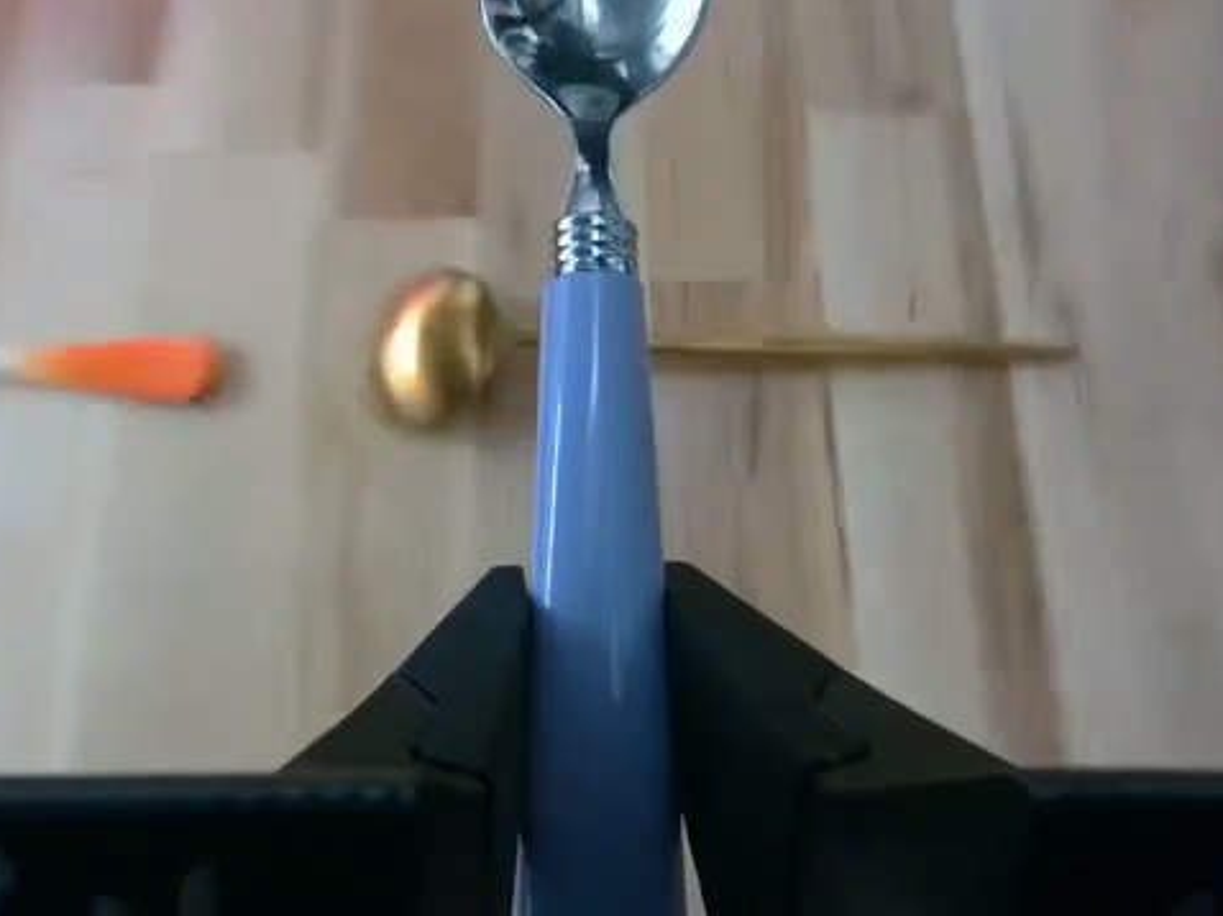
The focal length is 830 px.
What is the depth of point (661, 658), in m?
0.09
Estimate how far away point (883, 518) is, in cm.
19.0
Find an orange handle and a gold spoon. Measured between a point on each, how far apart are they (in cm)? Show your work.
Orange handle: at (162, 369), depth ≈ 20.6 cm
Gold spoon: at (446, 339), depth ≈ 20.2 cm
Gap in the image plane ≈ 7.2 cm
Depth gap = 20.6 - 20.2 = 0.4 cm
Total distance = √(gap in the image plane² + depth gap²) = √(7.2² + 0.4²) = 7.2 cm
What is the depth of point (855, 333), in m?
0.20
